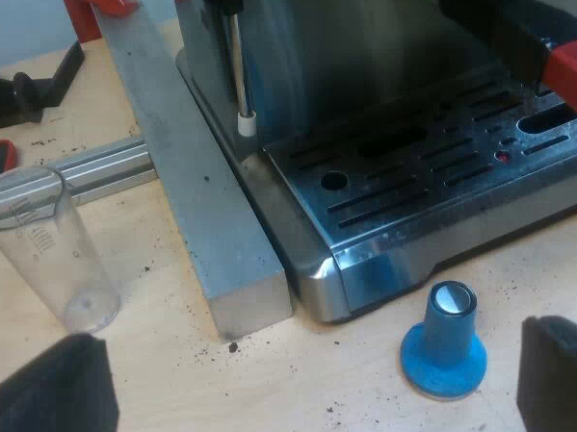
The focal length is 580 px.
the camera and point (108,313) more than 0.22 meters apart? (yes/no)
Yes.
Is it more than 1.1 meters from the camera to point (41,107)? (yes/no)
No.
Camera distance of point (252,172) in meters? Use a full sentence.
From the lens, point (252,172) is about 0.422 meters away.
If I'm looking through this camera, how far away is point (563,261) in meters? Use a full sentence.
The camera is separated from point (563,261) by 0.402 meters.
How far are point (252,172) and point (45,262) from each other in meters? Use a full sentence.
The 3D distance between point (252,172) and point (45,262) comes to 0.151 meters.
